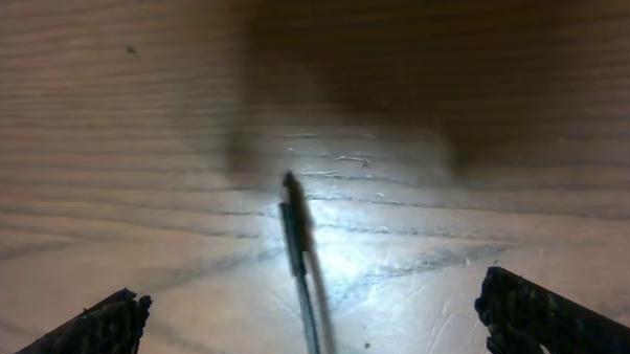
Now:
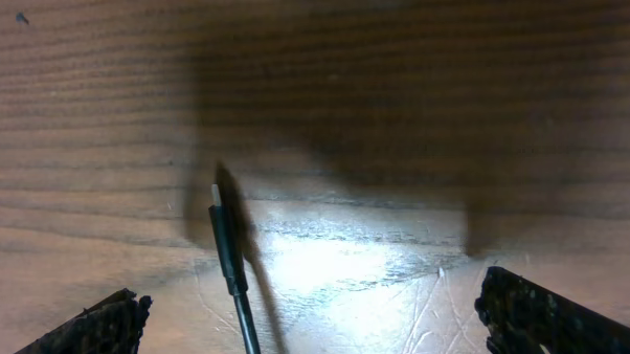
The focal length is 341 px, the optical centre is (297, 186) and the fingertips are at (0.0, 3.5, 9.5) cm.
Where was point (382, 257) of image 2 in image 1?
[418, 248]
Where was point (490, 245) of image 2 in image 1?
[509, 239]
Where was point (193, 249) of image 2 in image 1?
[257, 240]
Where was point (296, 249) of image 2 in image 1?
[346, 241]
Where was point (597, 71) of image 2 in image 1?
[598, 101]
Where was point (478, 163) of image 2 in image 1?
[500, 172]
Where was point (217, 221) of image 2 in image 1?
[286, 218]
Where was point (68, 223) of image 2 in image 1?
[152, 217]
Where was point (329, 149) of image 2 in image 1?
[377, 159]
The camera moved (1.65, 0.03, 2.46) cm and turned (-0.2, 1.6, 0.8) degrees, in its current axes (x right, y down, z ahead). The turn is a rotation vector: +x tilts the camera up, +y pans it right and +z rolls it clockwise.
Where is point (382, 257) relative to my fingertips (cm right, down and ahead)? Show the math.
Match in image 1: (418, 248)
Lens distortion: small
Corrected for the turn = (418, 248) rotated by (0.2, -1.6, -0.8) degrees = (408, 245)
Disparity in x = 408 - 382 = 26 px
Pixels from centre = 408 - 297 = 111 px
Depth = (focal length × move right - pixels from centre × move ahead) / disparity = (341 × 1.65 - 111 × 2.46) / 26 = (562.65 - 273.06) / 26 = 289.59 / 26 = 11.1 cm
Right of the camera = (x - centre x) × depth / focal length = (382 - 297) × 11.1 / 341 = 2.8 cm
Down from the camera = (y - centre y) × depth / focal length = (257 - 186) × 11.1 / 341 = 2.3 cm
Offset = (right, down, depth) - fingertips = (2.8, 2.3, 11.1) - (0.0, 3.5, 9.5) = (2.8, -1.2, 1.6) cm
Between the fingers? no
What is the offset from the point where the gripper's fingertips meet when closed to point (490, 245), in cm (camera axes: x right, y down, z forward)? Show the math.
Match in image 1: (509, 239)
Lens distortion: small
Corrected for the turn = (509, 239) rotated by (0.2, -1.6, -0.8) degrees = (497, 234)
Disparity in y = 234 - 245 = -11 px
Pixels from centre = 234 - 186 = 48 px
Depth = (focal length × move down - pixels from centre × move ahead) / disparity = (341 × 0.03 - 48 × 2.46) / (-11) = (10.23 - 118.08) / (-11) = -107.85 / (-11) = 9.8 cm
Right of the camera = (x - centre x) × depth / focal length = (490 - 297) × 9.8 / 341 = 5.5 cm
Down from the camera = (y - centre y) × depth / focal length = (245 - 186) × 9.8 / 341 = 1.7 cm
Offset = (right, down, depth) - fingertips = (5.5, 1.7, 9.8) - (0.0, 3.5, 9.5) = (5.5, -1.8, 0.3) cm
Between the fingers? no
